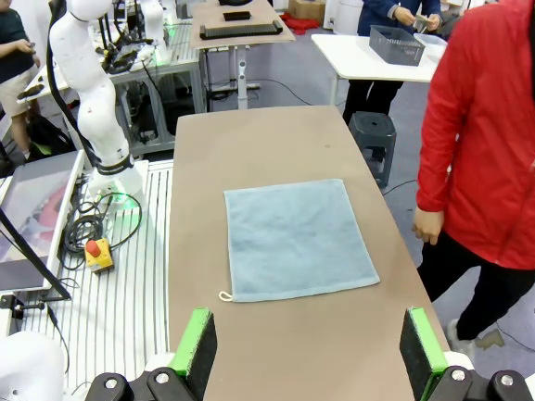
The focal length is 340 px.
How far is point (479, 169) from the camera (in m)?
0.692
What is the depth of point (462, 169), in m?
0.754
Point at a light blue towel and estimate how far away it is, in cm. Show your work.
Position in the image: (297, 239)
Edge pixels: (228, 248), (360, 233)
Span in pixels = √((360 − 228)² + (248 − 233)²) = 133 px
Actual span ≈ 33.4 cm
Depth = focal length × actual span ÷ span in pixels = 340 × 33.4 ÷ 133 = 85.4 cm
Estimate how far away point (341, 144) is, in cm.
108.5
